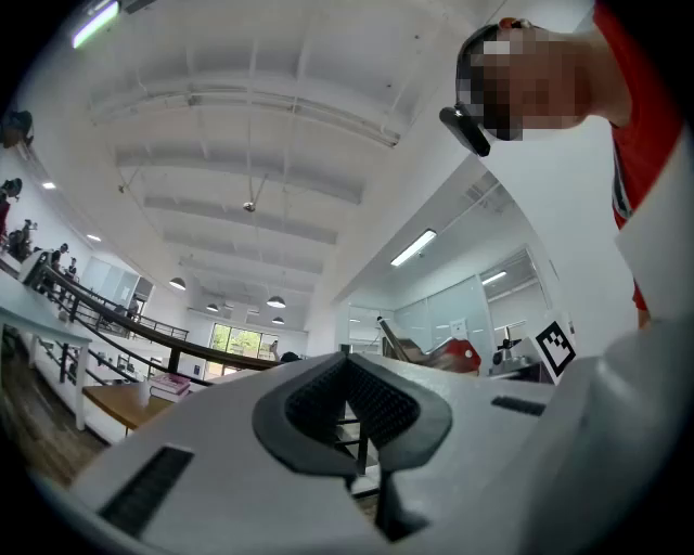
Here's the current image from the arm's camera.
What's the camera's distance to the spot at pixel 344,243? (Unit: meters)

3.35 metres

Camera distance of the spot at pixel 457,311? (Unit: meters)

2.65 metres

Depth-wise, how much farther is the spot at pixel 225,339 than the spot at pixel 325,281? (Unit: meters)

1.87 metres

What's the distance to the spot at pixel 370,211 from the camera position? (Unit: meters)

2.26 metres

Give an estimate of the distance between the spot at pixel 352,214 and the spot at pixel 370,211. (Unit: meters)

0.98 metres

distance from camera to the spot at pixel 436,311? (Unit: meters)

3.10 metres

What depth does the camera see the spot at pixel 352,214 at? (Unit: meters)

3.16 metres

